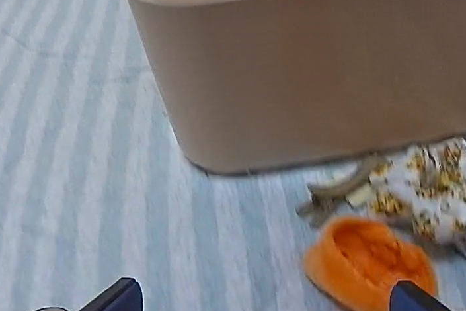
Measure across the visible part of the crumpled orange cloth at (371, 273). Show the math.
True size: about 3.9 cm
Endpoints: (347, 310), (397, 236)
Apparent size = sqrt((397 - 347)^2 + (310 - 236)^2) = 89 px
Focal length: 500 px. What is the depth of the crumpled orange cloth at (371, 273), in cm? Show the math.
Depth = focal length * true size / apparent size = 500 * 3.9 / 89 = 21.9 cm
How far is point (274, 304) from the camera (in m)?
0.218
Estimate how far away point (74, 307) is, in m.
0.215
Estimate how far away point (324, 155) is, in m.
0.263
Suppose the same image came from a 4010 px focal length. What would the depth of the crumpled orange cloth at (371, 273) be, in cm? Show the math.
Depth = focal length * true size / apparent size = 4010 * 3.9 / 89 = 175.7 cm
